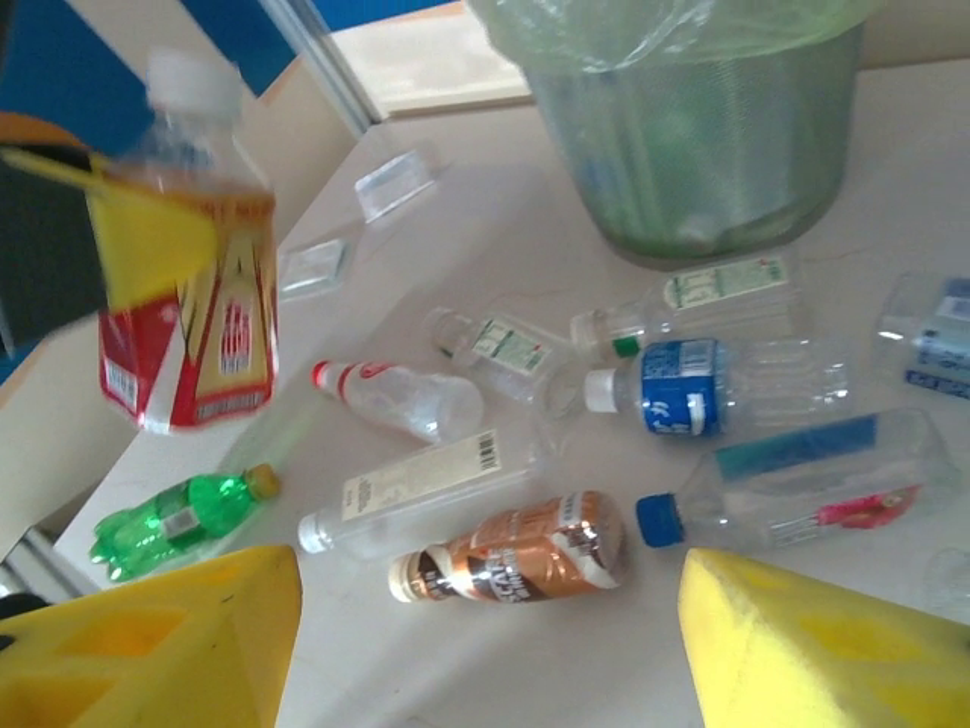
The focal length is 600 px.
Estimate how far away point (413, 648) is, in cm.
41.0
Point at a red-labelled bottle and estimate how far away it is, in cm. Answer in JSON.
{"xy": [190, 325], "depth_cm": 20.9}
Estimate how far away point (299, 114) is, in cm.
87.7
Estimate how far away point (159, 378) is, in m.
0.212
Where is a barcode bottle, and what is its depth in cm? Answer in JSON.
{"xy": [417, 486], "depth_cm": 41.4}
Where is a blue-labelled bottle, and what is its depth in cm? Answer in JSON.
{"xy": [713, 381], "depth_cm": 36.2}
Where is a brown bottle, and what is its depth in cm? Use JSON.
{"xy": [508, 563], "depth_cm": 35.6}
